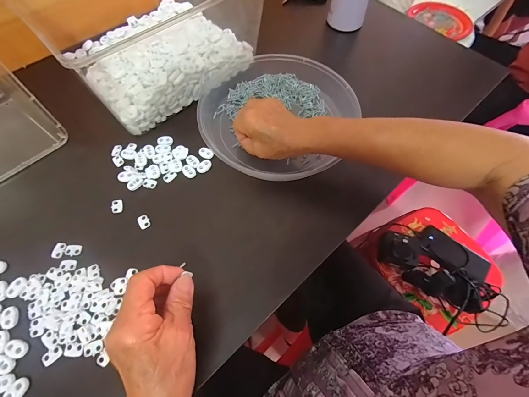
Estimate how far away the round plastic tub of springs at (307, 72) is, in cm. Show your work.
Edge pixels: (196, 116), (361, 116)
True size ≈ 25.8 cm
Apparent size = 361 - 196 = 165 px
Focal length ≈ 260 px
Depth = focal length * true size / apparent size = 260 * 25.8 / 165 = 40.7 cm
